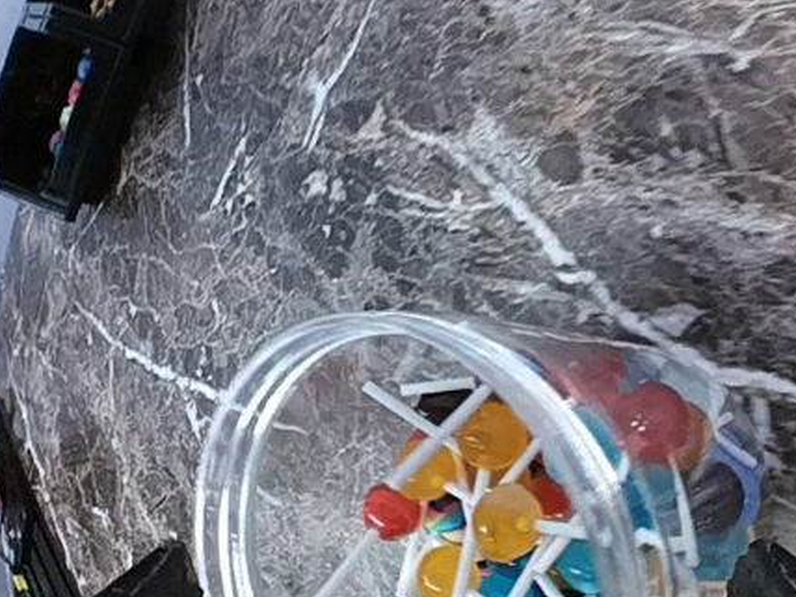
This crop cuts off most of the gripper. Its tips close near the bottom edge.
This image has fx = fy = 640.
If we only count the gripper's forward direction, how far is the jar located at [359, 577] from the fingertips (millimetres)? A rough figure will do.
76
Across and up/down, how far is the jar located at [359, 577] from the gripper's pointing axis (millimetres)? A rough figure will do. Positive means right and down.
[-38, 103]
